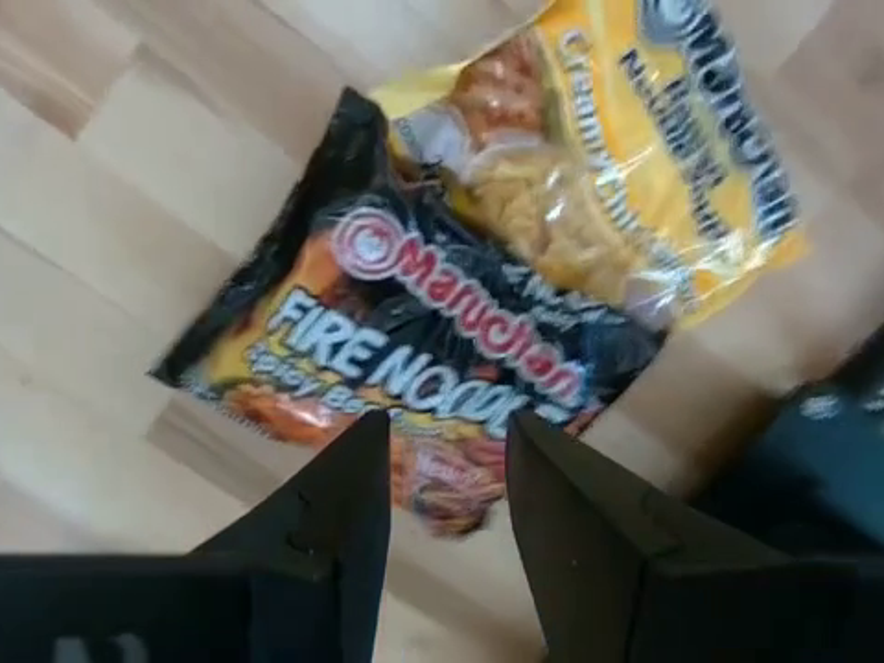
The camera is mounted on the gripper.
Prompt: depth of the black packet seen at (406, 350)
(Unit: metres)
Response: Roughly 0.192 metres.

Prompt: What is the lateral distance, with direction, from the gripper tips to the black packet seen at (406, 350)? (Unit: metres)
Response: Left 0.007 metres.

